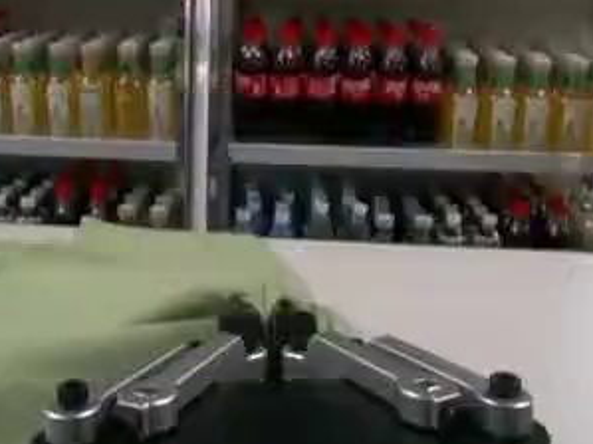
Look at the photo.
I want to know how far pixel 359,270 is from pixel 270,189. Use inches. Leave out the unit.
39.2

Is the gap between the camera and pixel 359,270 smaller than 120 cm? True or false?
True

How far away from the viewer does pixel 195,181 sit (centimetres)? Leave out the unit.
130.3

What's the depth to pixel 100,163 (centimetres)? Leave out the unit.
156.4

